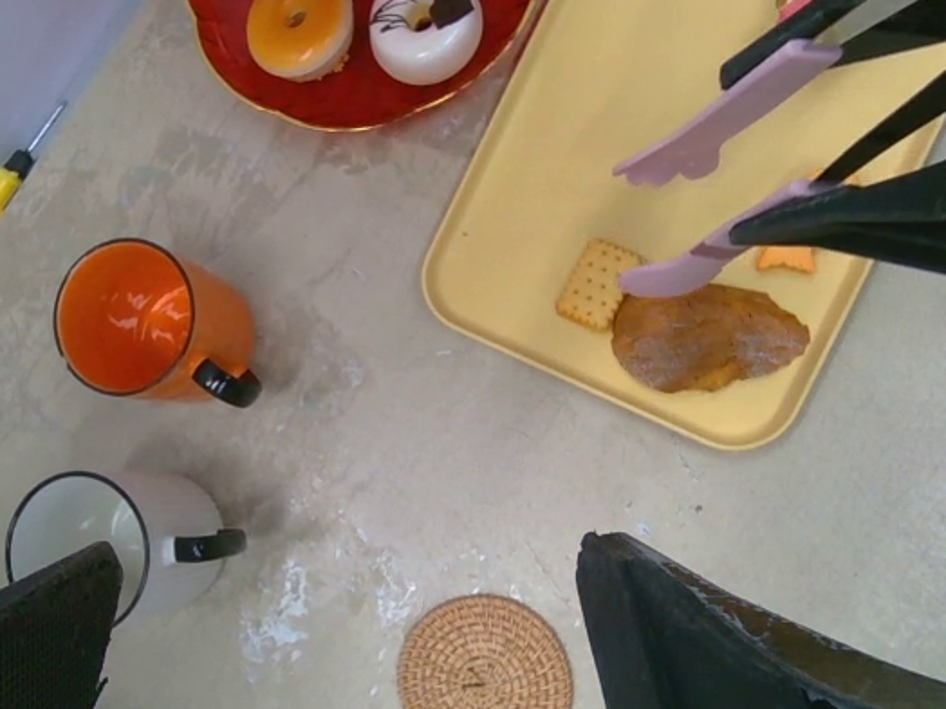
Going sideways from the right border of the picture to the small square biscuit at (589,300), would the path cross the orange mug at (152,322)'s horizontal position?
No.
Suppose the image is cut down the middle and the two halves trade places. Would the part of the yellow tray at (616,78) then sit in the right-hand half?
No.
If the white mug at (148,513) and the small square biscuit at (589,300) swapped places, which one would move rightward in the picture, the small square biscuit at (589,300) or the white mug at (148,513)?
The white mug.
Which side of the gripper, from the camera's view, would a correct description put the orange mug at (152,322) on, right or left?
Left.
If the picture stays fixed, which way must the frame move to put the yellow tray at (616,78) in the centre, right or left?
Right.
If the picture loses rows of pixels from its bottom, does the white mug at (148,513) outlast the orange mug at (152,322)?
No.
